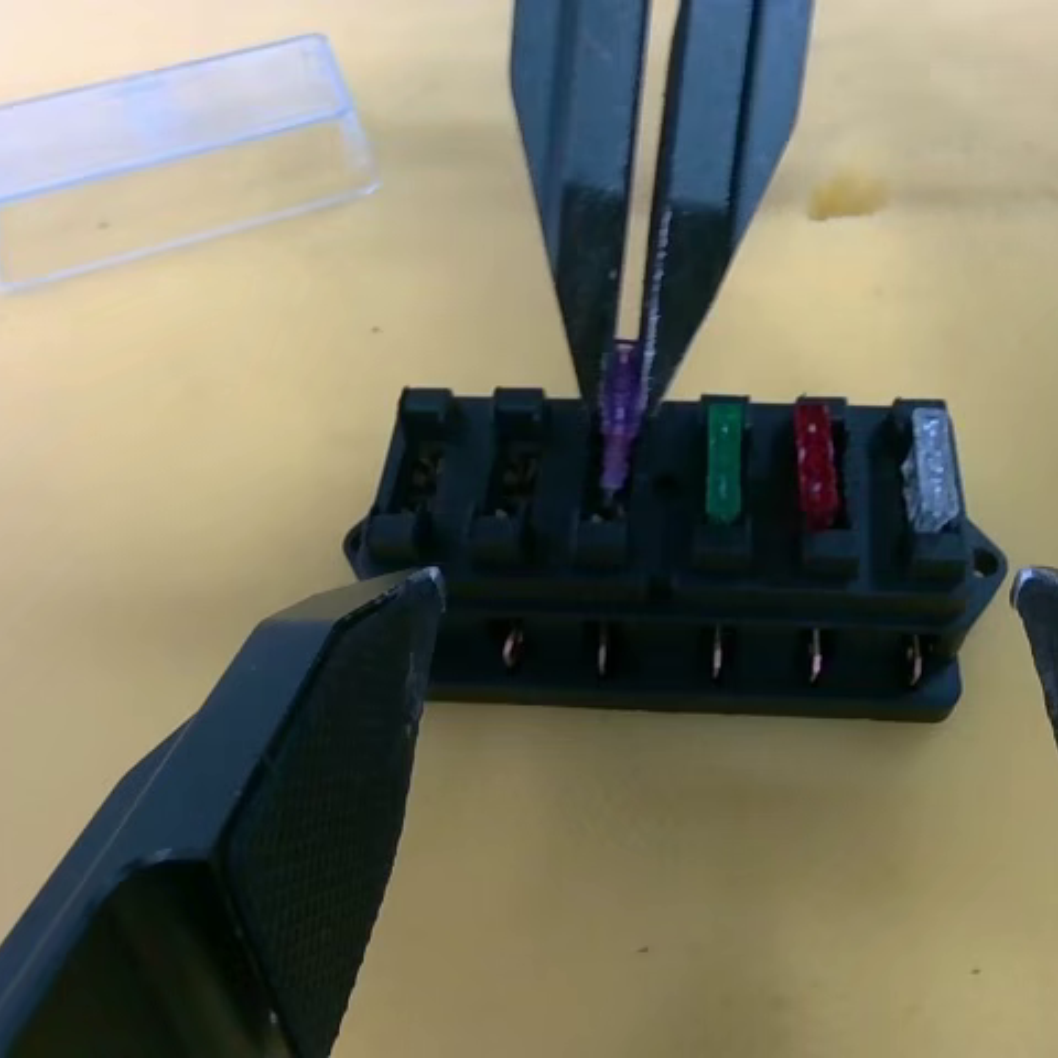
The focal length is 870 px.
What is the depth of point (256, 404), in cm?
17.2
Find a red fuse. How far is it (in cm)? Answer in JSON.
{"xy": [816, 474], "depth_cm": 12.1}
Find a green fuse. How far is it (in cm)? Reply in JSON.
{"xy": [724, 417], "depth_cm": 12.5}
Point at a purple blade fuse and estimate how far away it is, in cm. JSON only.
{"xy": [620, 391], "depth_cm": 11.6}
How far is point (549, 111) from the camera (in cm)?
10.1
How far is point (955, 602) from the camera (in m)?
0.120
